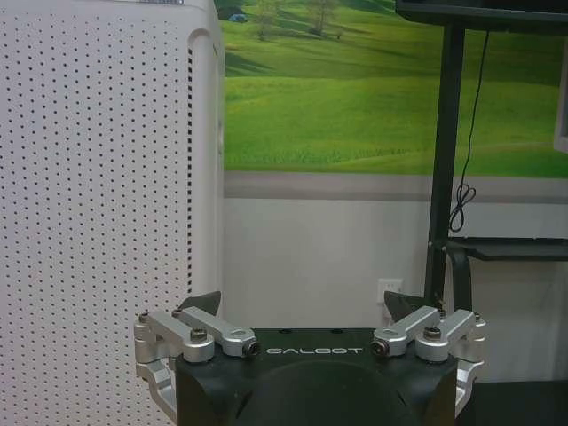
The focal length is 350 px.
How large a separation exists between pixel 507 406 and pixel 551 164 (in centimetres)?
77.9

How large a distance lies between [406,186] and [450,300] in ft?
1.361

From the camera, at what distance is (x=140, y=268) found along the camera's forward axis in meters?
0.578

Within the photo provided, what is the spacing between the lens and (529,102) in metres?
1.109

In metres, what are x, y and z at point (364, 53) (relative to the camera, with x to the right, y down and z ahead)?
(0.240, -0.504, 1.067)

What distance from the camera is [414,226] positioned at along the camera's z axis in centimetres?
113.9

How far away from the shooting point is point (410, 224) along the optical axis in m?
1.137

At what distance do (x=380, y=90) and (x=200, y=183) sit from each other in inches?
29.27

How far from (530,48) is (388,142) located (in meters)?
0.532

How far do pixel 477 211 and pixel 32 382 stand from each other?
4.035 ft

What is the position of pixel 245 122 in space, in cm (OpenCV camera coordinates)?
(-12.4, -29.4, 107.3)

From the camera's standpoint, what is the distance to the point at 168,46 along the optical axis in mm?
542

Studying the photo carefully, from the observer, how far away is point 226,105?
1.067 metres

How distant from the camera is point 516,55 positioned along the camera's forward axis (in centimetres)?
109.0

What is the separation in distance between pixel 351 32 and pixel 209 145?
71.9 cm

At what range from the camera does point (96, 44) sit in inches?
21.02

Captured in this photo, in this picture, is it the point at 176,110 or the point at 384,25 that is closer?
the point at 176,110

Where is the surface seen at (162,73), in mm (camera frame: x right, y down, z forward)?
(-193, -227, 546)

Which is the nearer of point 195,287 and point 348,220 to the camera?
point 195,287

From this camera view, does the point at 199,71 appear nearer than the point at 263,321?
Yes

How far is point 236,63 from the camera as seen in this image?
105.1cm
